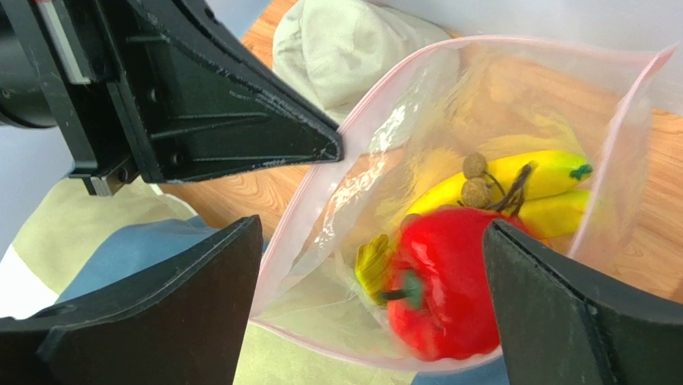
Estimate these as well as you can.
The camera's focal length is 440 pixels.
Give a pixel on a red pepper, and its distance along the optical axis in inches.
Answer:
(x=442, y=279), 9.1 inches
